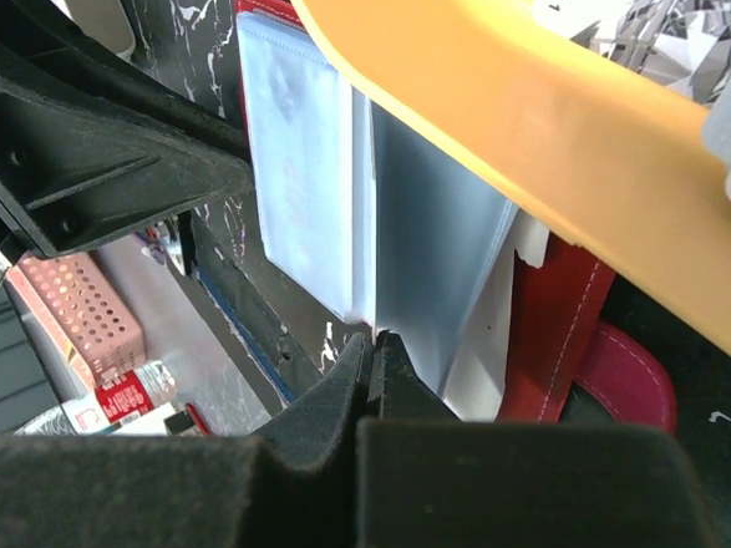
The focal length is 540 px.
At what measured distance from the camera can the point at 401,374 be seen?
0.108 m

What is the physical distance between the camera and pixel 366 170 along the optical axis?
0.511ft

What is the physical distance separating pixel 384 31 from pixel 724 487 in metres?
0.118

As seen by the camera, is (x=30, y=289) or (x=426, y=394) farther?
(x=30, y=289)

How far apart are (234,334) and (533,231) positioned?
0.967 ft

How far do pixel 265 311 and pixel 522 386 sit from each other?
202mm

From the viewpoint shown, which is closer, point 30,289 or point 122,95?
point 122,95

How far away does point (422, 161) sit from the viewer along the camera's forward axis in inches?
5.48

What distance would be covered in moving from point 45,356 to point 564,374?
2.644 metres

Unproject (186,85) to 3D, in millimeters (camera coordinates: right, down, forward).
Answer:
(-88, -93, 273)

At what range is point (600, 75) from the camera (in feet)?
0.304

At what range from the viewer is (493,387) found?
0.149m

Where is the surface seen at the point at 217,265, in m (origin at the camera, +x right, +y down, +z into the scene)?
(-0.097, -0.005, 0.365)

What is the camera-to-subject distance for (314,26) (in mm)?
94

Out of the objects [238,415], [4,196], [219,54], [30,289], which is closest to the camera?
[4,196]

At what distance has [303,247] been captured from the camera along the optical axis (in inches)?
7.94

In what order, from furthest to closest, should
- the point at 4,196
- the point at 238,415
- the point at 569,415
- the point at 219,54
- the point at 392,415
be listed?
1. the point at 238,415
2. the point at 219,54
3. the point at 4,196
4. the point at 569,415
5. the point at 392,415

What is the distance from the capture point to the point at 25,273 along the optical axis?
0.755m

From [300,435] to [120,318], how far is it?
75.2 centimetres

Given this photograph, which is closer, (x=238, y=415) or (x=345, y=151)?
(x=345, y=151)

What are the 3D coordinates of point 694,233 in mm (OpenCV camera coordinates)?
(43, -5, 68)

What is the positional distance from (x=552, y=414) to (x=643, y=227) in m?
0.086

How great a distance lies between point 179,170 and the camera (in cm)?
21.1
